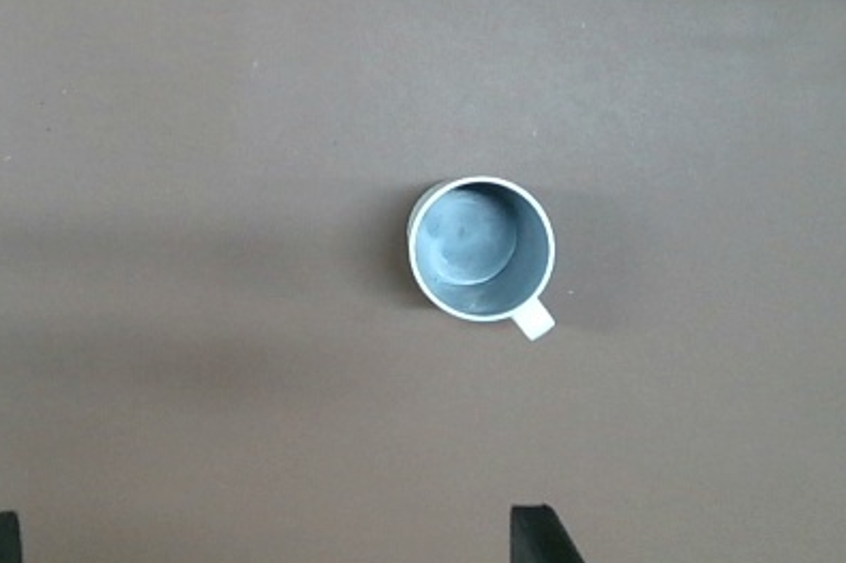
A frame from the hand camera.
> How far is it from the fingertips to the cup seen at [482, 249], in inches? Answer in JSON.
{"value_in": 16.8}
